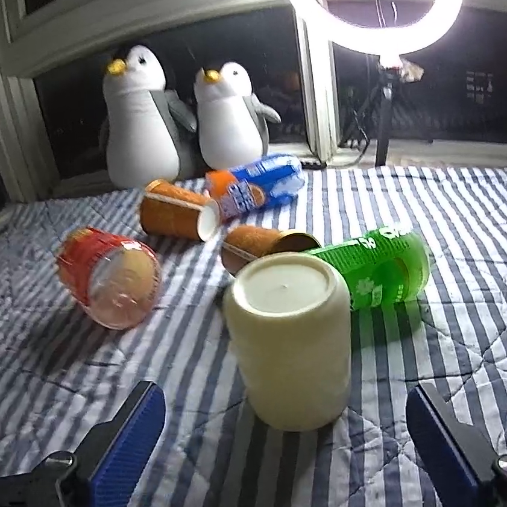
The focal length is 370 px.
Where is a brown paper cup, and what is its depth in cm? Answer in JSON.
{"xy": [169, 210], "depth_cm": 44.2}
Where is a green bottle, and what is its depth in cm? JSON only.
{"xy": [384, 267], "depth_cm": 29.4}
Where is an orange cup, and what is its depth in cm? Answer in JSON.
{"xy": [246, 242], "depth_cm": 33.4}
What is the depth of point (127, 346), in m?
0.327
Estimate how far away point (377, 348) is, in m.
0.292
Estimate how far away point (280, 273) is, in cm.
22.2
